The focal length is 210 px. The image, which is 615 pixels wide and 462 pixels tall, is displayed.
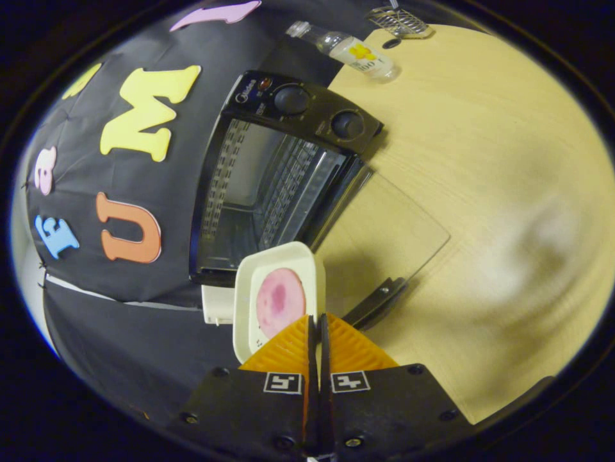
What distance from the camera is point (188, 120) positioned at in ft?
1.471

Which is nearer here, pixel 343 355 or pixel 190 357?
pixel 343 355

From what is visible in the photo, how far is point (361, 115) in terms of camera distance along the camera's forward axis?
0.194 metres

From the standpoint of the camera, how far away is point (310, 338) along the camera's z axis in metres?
0.106

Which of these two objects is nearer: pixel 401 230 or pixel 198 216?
pixel 401 230

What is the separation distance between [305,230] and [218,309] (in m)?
0.412

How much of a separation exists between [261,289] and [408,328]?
0.168m

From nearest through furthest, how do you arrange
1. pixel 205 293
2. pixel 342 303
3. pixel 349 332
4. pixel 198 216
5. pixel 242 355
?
pixel 349 332 → pixel 242 355 → pixel 198 216 → pixel 342 303 → pixel 205 293

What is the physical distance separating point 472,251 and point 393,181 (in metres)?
0.129

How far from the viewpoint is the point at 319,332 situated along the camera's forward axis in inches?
4.72

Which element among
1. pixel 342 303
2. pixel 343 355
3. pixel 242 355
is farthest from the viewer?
pixel 342 303

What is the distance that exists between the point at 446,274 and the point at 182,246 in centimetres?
78.7

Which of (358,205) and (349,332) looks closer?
(349,332)

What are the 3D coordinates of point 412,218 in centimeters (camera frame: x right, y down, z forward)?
(11.0, -1.6, 19.4)

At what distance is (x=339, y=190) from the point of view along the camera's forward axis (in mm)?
264

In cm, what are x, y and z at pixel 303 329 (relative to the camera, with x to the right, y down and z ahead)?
(-0.3, 7.1, 11.6)

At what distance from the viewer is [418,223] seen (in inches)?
7.38

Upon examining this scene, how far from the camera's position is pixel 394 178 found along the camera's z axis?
22.0cm

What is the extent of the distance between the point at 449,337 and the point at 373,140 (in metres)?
0.286

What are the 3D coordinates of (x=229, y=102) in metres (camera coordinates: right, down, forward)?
(-0.076, -0.140, 0.149)

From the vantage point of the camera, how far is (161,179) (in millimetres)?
492

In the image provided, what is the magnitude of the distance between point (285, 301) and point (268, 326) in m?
0.040

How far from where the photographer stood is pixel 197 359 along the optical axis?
0.565 metres
